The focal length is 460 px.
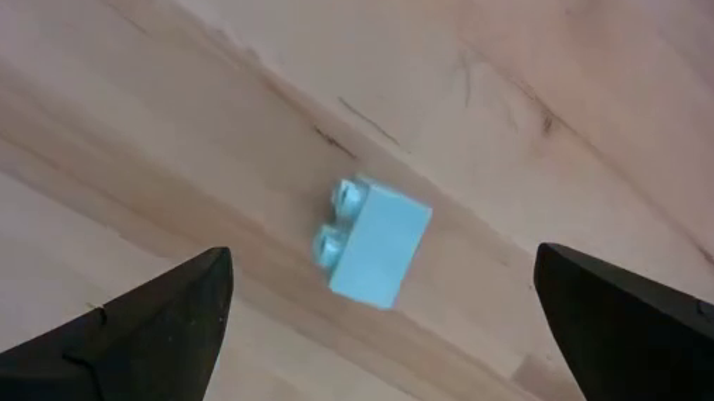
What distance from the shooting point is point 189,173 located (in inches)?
5.88

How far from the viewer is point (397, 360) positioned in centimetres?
17.2

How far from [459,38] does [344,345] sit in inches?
4.51

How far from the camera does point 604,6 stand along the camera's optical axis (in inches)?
6.24

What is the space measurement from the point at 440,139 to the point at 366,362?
8.5cm

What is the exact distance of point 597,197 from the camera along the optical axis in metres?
0.172

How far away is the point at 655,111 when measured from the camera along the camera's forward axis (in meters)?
0.168

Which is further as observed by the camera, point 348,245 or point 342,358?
point 342,358

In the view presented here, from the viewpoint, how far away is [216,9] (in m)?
0.141

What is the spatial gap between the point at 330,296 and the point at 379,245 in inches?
1.74

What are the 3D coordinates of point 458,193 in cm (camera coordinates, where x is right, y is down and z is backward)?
(3.6, -0.3, -16.4)

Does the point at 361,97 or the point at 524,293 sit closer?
the point at 361,97

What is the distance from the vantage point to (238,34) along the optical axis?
14.3 cm

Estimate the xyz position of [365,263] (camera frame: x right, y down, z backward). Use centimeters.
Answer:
(0.2, 1.8, -12.9)

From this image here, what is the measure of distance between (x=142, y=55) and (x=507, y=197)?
0.131 metres

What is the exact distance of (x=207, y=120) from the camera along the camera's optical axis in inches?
5.79

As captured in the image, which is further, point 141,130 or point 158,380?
point 141,130

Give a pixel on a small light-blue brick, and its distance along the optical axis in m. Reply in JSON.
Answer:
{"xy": [376, 241], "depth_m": 0.128}
